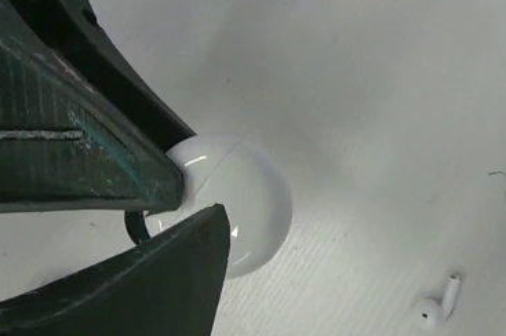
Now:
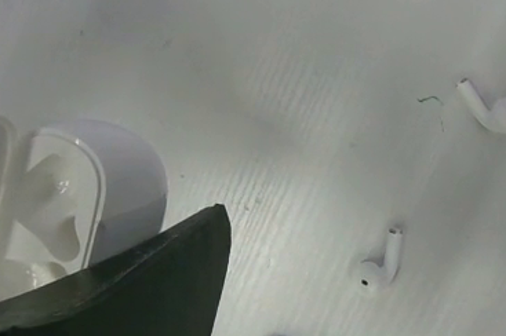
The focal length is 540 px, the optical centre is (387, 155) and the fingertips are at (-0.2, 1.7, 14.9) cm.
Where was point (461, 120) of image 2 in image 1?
out of view
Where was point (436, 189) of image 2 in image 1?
[493, 247]
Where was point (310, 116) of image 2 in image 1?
[393, 175]
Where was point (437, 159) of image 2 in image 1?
[498, 222]
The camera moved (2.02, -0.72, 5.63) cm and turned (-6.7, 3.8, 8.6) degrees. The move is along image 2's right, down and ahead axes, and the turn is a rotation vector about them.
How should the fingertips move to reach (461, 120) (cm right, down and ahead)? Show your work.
Match in image 1: out of view, so can't triangulate
Depth ~ 23.8 cm
Right of the camera = (x - centre x) * depth / focal length = (461 - 387) * 23.8 / 540 = 3.3 cm
Down from the camera = (y - centre y) * depth / focal length = (120 - 155) * 23.8 / 540 = -1.5 cm
Offset = (right, down, depth) - fingertips = (3.3, -1.5, 23.8) - (-0.2, 1.7, 14.9) = (3.5, -3.2, 8.9) cm
Between the fingers? no
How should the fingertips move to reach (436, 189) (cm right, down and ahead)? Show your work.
Match in image 1: (493, 247)
Lens distortion: small
With the camera's turn undone = (493, 247) rotated by (6.7, -3.8, -8.6) degrees = (463, 169)
Disparity in x = 463 - 436 = 27 px
Pixels from centre = 463 - 387 = 76 px
Depth = (focal length * move right - pixels from centre * move ahead) / disparity = (540 * 2.02 - 76 * 5.63) / 27 = (1090.8 - 427.88) / 27 = 662.92 / 27 = 24.6 cm
Right of the camera = (x - centre x) * depth / focal length = (436 - 387) * 24.6 / 540 = 2.2 cm
Down from the camera = (y - centre y) * depth / focal length = (189 - 155) * 24.6 / 540 = 1.5 cm
Offset = (right, down, depth) - fingertips = (2.2, 1.5, 24.6) - (-0.2, 1.7, 14.9) = (2.4, -0.2, 9.7) cm
Between the fingers? no
